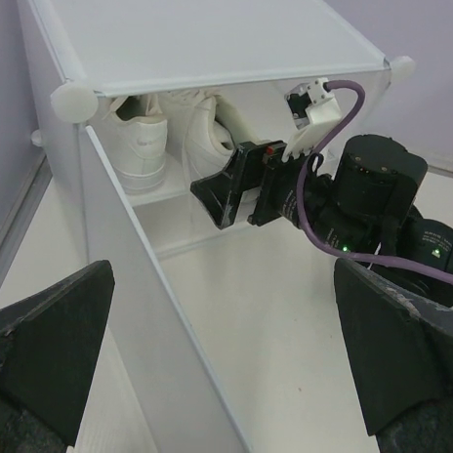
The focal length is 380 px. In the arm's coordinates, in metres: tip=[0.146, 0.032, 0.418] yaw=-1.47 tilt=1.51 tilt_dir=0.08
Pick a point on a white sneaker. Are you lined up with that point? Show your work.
White sneaker: pixel (129, 125)
Spot straight below the gripper: (183, 346)
Error right in the picture ≈ -0.063 m
Error up in the picture ≈ 0.248 m
Picture right, in the arm's axes = (cos(yaw), sin(yaw)) = (cos(-1.47), sin(-1.47)) = (0.101, -0.995)
Picture up, in the arm's axes = (-sin(yaw), cos(yaw)) = (0.995, 0.101)
Move = error right × picture right + error up × picture up = -0.063 × (0.101, -0.995) + 0.248 × (0.995, 0.101) = (0.240, 0.088) m
Target = tip + move = (0.146, 0.032) + (0.240, 0.088) = (0.386, 0.120) m
Length of the move = √(0.240² + 0.088²) = 0.256 m
Lined up (within 0.02 m)? 0.256 ≥ 0.02, so no
